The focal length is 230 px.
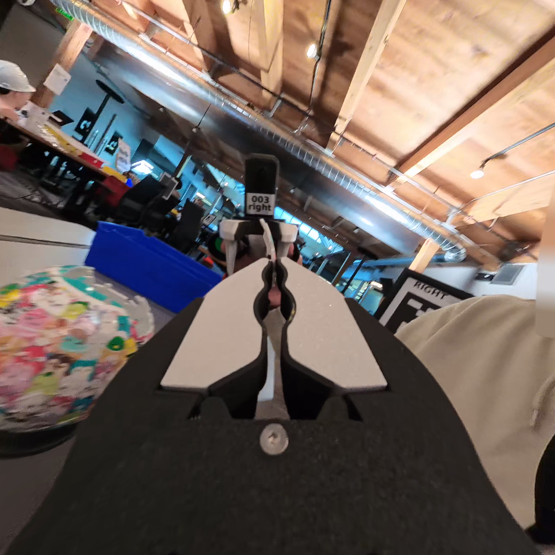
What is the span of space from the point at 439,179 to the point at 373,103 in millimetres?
1597

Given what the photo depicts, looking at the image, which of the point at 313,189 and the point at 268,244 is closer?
the point at 268,244

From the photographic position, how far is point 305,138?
418.5 cm

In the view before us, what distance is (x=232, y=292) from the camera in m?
0.098

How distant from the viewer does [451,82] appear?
2.431 meters

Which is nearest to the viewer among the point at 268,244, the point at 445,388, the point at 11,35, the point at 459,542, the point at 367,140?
the point at 459,542

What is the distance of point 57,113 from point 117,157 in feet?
3.846

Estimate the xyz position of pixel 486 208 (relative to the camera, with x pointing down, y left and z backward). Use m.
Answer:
(-0.977, -2.977, -3.314)

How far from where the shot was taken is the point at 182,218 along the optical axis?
7.029 ft

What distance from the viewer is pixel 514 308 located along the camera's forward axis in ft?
1.076

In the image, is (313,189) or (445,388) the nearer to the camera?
(445,388)

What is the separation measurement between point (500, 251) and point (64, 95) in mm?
8804

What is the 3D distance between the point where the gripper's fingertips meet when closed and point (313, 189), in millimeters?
4604

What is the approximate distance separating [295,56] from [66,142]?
118.67 inches

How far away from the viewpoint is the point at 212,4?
10.369 feet

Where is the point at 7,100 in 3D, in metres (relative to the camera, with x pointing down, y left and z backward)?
(-1.431, 2.182, -1.879)

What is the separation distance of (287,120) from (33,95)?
4.375 metres

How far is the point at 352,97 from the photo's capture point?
2786mm

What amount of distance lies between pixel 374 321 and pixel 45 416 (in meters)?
0.213

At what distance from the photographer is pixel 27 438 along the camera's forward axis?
18.0cm

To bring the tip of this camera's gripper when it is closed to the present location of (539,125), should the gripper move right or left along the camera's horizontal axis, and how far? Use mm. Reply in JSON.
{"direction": "right", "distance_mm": 2622}

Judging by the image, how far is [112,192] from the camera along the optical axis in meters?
2.591

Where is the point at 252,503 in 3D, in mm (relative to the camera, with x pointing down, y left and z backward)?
(40, 4, -41)

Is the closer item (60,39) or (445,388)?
(445,388)

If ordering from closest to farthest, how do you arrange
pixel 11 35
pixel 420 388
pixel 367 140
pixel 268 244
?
pixel 420 388
pixel 268 244
pixel 367 140
pixel 11 35

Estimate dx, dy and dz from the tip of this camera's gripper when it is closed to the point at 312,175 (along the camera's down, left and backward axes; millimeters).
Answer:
(-1876, -646, -4166)

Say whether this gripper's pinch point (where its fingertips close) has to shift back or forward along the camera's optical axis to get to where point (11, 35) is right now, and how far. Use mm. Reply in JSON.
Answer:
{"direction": "forward", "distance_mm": 4338}
